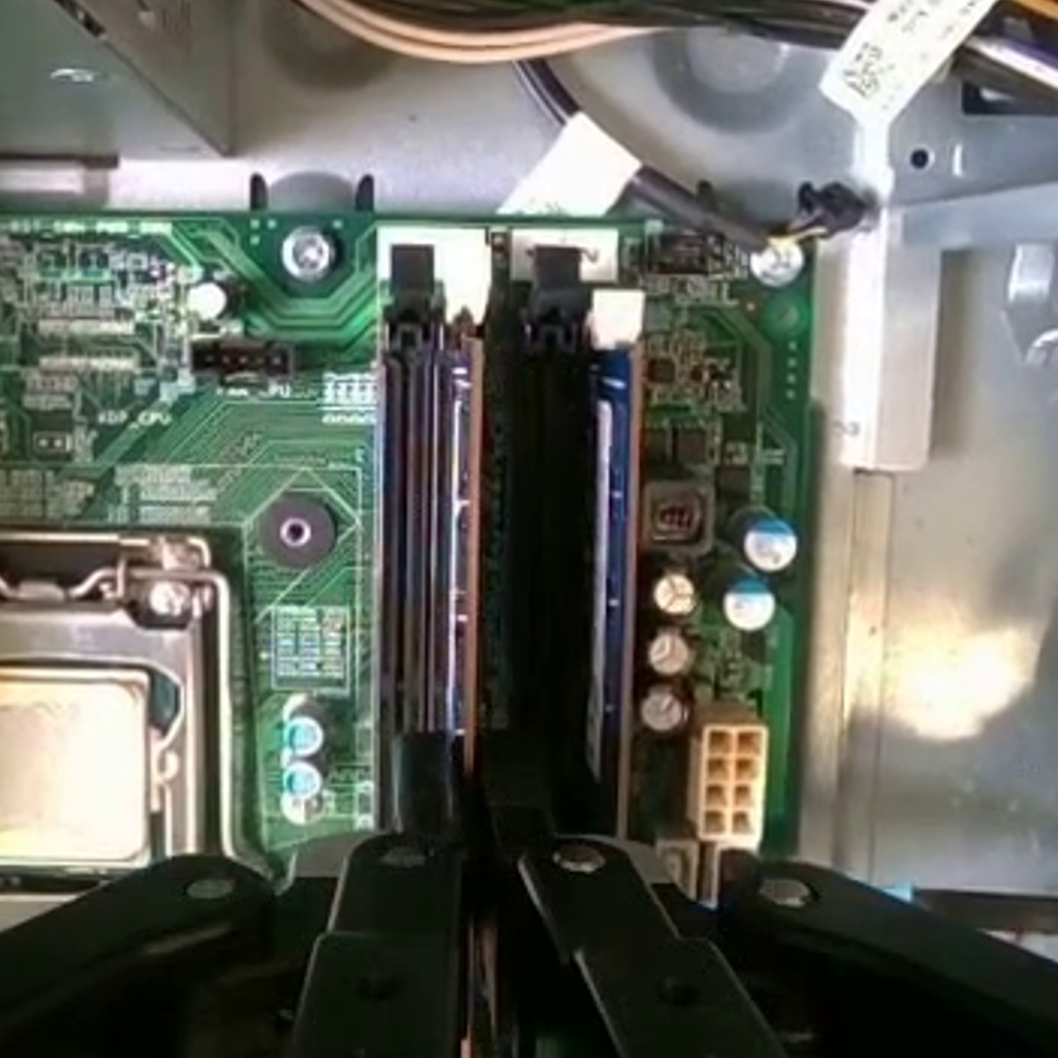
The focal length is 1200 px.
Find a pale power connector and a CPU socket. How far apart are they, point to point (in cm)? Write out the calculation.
Pale power connector: at (724, 767), depth ~ 18.2 cm
CPU socket: at (49, 746), depth ~ 18.8 cm
Offset across the image ~ 10.5 cm
Depth offset = 18.8 - 18.2 = 0.6 cm
Straight-line distance = sqrt(offset across the image**2 + depth offset**2) = sqrt(10.5**2 + 0.6**2) = 10.5 cm
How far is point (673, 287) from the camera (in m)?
0.185
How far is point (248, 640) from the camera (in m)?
0.190
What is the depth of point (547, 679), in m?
0.166
